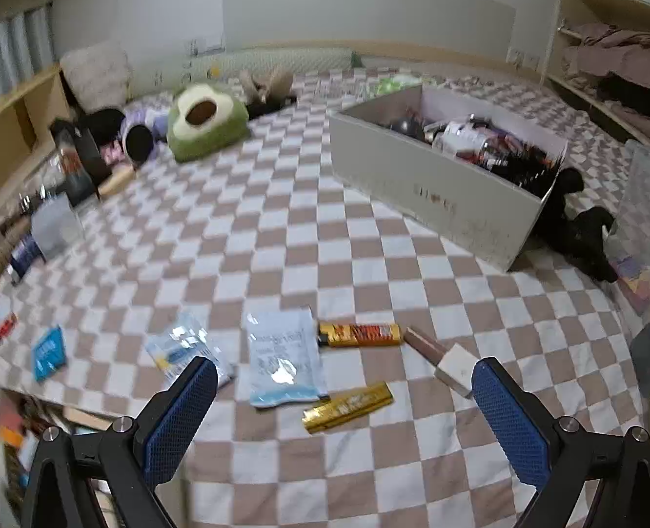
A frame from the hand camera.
Measure the point at (426,432) to the point at (417,390), straight line. Give it in inches. That's roughly 1.6 in.
the point at (484,66) vs the point at (443,251), which is further away The point at (484,66), it's more distant.
Depth to the point at (426,432), please. Give it in inches. The camera is 8.5 in from the point at (426,432).
